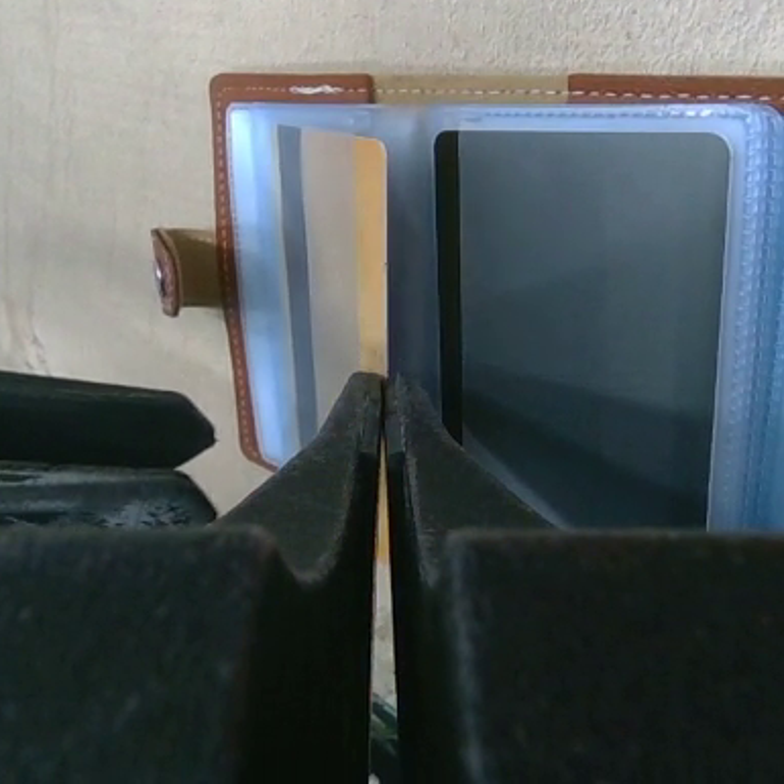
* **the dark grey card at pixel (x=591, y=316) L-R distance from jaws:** right by 3cm
